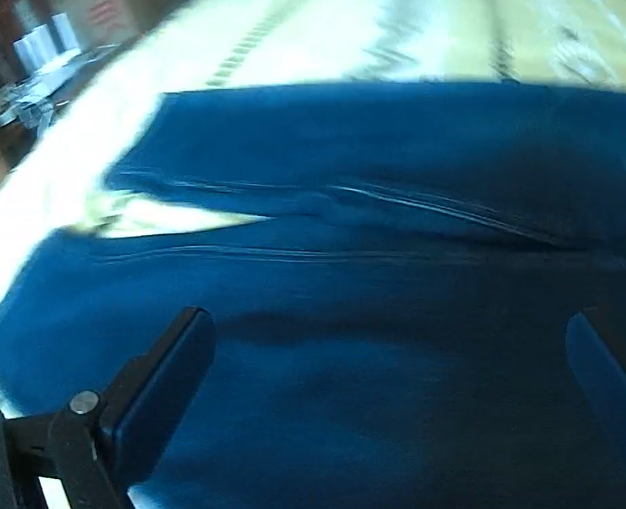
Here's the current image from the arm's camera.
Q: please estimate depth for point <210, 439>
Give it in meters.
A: 0.168
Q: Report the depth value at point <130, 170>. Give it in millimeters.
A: 320
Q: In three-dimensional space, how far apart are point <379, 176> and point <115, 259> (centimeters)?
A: 17.9
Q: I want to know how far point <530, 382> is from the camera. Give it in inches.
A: 5.8
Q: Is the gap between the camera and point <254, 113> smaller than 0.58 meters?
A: yes
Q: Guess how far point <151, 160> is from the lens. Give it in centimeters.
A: 32.3
